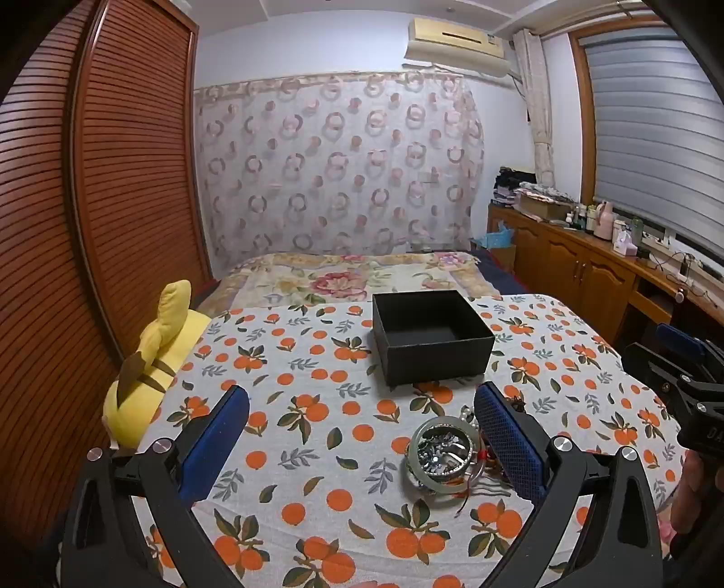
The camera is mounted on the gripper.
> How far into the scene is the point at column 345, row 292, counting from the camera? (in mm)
1191
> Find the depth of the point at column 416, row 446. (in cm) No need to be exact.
21
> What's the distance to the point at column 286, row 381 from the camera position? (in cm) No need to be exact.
32
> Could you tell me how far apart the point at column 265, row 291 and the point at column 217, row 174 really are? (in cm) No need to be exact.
142
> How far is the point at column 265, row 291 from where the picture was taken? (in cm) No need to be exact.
115
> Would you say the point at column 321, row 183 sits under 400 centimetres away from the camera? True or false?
True.
